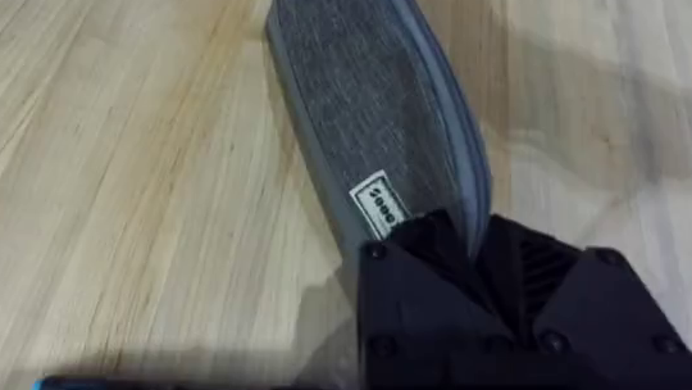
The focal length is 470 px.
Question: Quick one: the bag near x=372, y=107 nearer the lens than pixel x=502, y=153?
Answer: yes

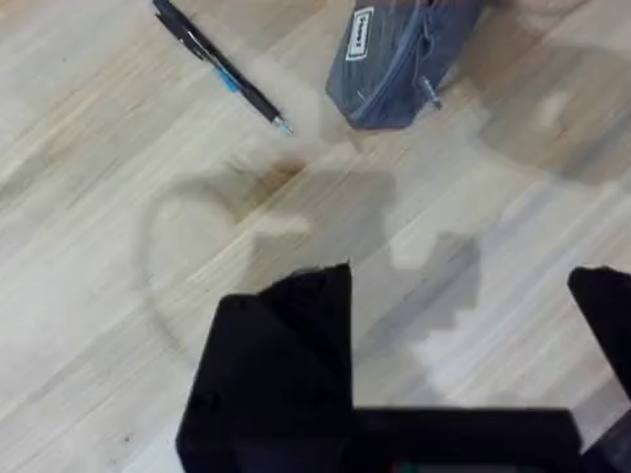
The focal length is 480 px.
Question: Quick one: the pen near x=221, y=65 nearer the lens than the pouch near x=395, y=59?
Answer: no

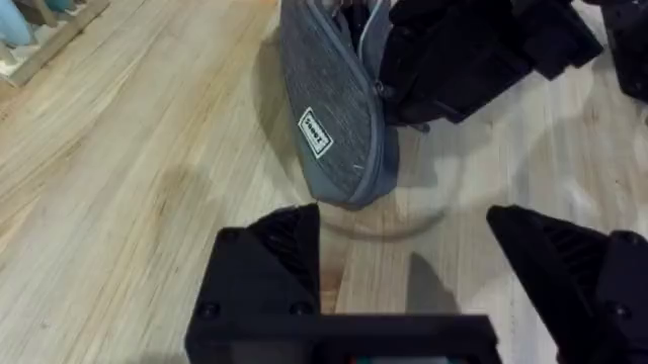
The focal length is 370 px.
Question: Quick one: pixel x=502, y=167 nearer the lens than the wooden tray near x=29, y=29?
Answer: no

